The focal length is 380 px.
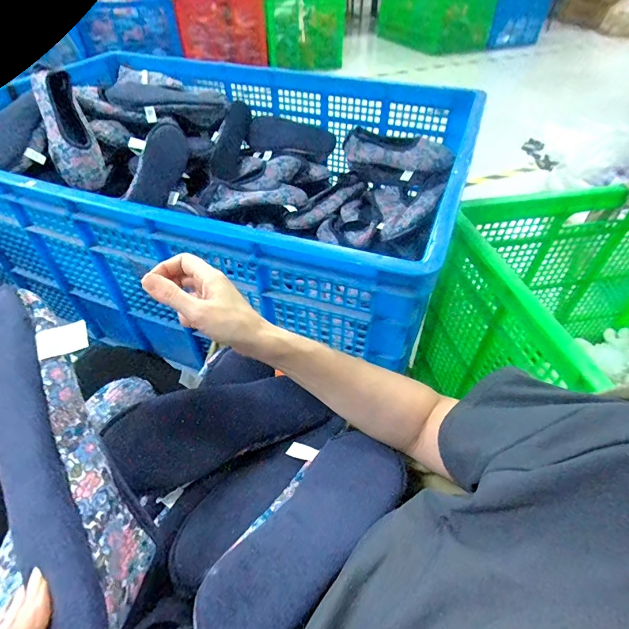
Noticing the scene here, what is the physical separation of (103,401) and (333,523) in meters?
0.277

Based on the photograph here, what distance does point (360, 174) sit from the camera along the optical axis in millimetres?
1067

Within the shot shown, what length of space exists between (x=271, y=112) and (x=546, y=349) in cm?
100.2

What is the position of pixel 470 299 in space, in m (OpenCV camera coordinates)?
(0.286, -0.027, 0.694)

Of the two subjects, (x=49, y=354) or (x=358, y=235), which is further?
(x=358, y=235)

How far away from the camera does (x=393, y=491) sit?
1.255 ft

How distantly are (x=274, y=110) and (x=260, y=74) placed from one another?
3.99 inches

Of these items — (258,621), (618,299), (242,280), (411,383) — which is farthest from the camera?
(618,299)

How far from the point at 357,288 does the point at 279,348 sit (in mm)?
138

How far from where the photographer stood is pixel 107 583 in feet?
0.785

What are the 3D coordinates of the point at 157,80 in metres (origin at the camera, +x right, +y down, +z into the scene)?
(-0.437, -0.650, 1.056)

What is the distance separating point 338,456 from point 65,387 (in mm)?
262

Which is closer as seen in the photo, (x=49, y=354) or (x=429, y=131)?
(x=49, y=354)

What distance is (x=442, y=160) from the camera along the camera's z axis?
91.2cm

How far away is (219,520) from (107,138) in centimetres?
91.9

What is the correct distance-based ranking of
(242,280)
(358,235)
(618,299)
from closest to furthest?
1. (242,280)
2. (358,235)
3. (618,299)

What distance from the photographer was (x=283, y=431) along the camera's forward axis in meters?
0.450

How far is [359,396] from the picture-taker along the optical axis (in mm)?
393

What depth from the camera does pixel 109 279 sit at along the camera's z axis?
26.28 inches

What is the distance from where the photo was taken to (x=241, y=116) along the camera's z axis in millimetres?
1155

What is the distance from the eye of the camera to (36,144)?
0.819 meters

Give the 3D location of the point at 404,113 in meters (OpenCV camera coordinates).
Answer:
(0.238, -0.531, 1.003)

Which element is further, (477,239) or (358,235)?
(358,235)
